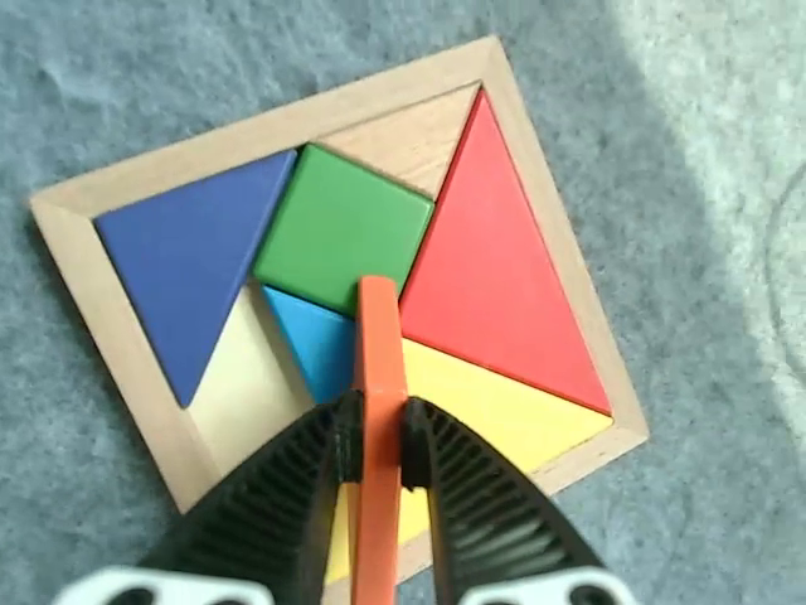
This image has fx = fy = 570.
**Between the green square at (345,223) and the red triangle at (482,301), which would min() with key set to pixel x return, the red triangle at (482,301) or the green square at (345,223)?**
The green square

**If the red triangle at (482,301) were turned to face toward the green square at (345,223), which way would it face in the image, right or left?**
Left

